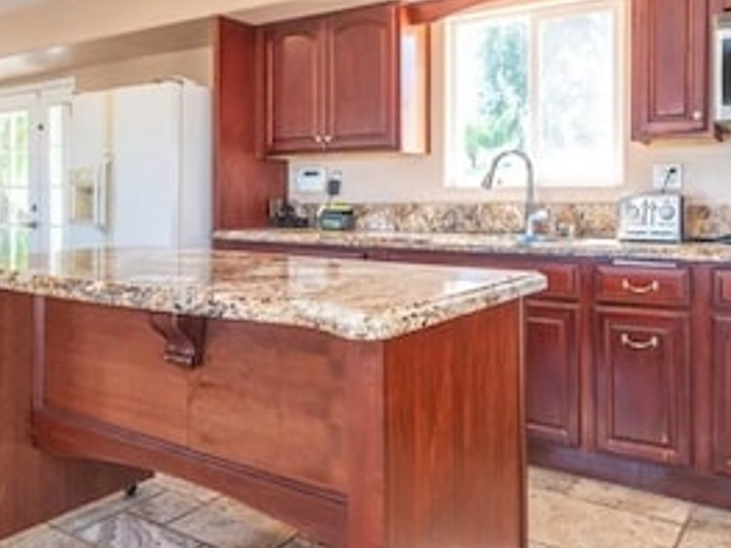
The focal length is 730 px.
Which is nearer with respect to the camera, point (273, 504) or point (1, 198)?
point (273, 504)

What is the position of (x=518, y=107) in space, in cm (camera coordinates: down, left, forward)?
(-88, -79, 373)

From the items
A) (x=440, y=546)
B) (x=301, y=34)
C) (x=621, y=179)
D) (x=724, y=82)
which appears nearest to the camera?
(x=440, y=546)

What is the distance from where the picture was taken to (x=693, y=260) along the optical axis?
2.68 metres

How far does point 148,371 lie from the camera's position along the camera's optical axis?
6.75 feet

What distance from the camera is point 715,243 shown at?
295 cm

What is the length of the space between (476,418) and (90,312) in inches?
47.5

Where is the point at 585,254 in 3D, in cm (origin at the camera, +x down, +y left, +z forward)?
(-9, -86, 290)

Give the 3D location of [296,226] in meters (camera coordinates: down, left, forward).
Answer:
(-0.31, 0.43, 4.43)

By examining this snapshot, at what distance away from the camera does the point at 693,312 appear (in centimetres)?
272

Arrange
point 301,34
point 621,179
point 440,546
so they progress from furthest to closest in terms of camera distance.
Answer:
point 301,34 → point 621,179 → point 440,546

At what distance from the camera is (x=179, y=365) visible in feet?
6.41

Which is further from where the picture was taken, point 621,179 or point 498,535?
point 621,179

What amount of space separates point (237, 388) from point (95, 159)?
3.23 metres

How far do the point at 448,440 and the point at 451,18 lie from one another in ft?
9.36

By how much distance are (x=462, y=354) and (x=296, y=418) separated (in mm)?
414

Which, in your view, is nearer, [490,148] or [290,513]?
[290,513]

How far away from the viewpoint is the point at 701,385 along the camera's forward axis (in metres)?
2.73

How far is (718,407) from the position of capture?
271cm

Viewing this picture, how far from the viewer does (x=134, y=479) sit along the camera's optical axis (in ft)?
9.38

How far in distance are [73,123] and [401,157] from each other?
7.36ft

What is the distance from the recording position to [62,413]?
2330mm

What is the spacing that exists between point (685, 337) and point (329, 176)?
90.6 inches
